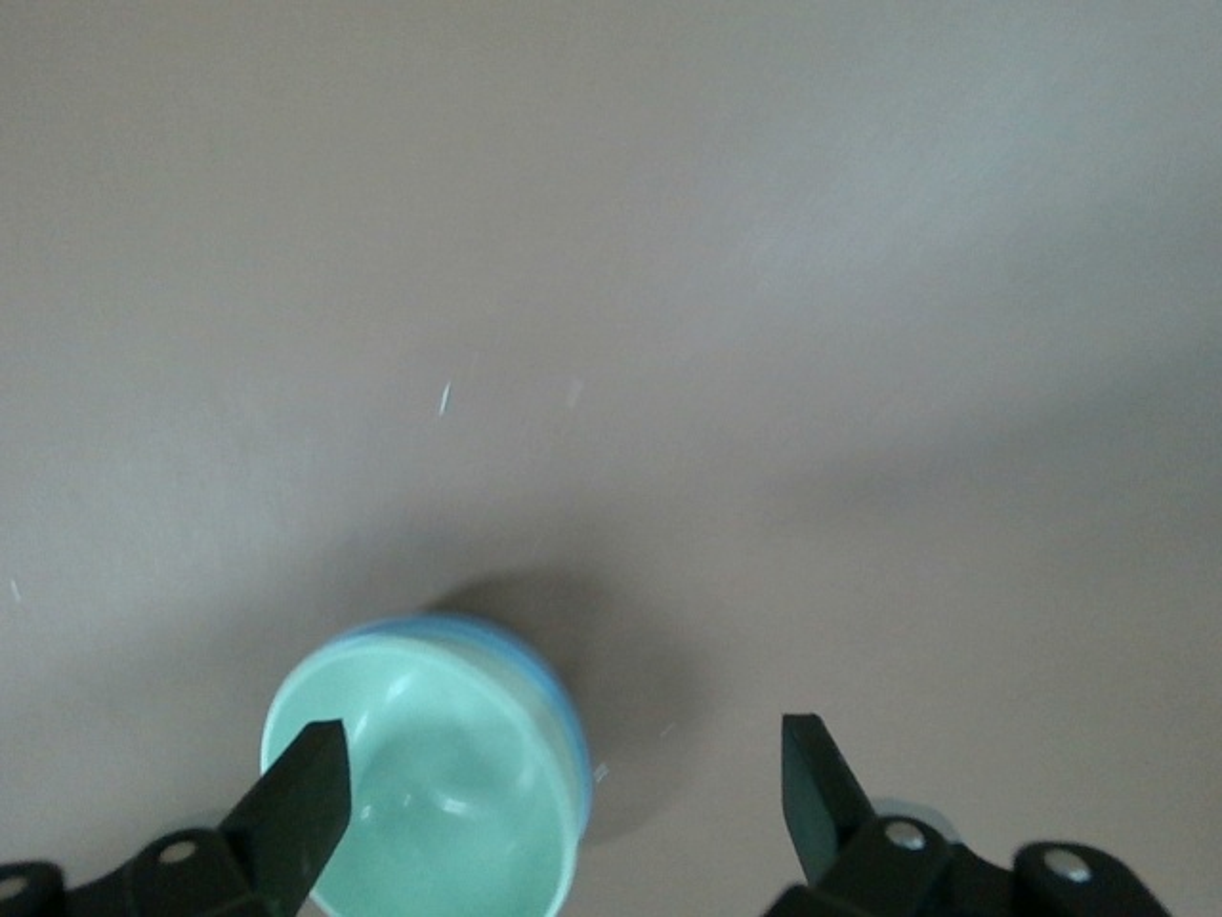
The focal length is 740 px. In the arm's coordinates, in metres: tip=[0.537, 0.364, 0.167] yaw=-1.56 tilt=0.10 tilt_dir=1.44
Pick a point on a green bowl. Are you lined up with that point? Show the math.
Green bowl: at (430, 772)
Where the gripper would land: (623, 567)
Error right in the image ≈ -0.069 m
Error up in the image ≈ -0.067 m
Image right, in the arm's axes = (cos(yaw), sin(yaw)) = (cos(-1.56), sin(-1.56)) = (0.011, -1.000)
Image up, in the arm's axes = (-sin(yaw), cos(yaw)) = (1.000, 0.011)
Move = error right · image right + error up · image up = -0.069 · (0.011, -1.000) + (-0.067) · (1.000, 0.011) = (-0.068, 0.068) m
New position = tip + move = (0.537, 0.364) + (-0.068, 0.068) = (0.469, 0.432) m
Length of the move = √((-0.068)² + 0.068²) = 0.096 m
Lined up (within 0.02 m)? 0.096 ≥ 0.02, so no
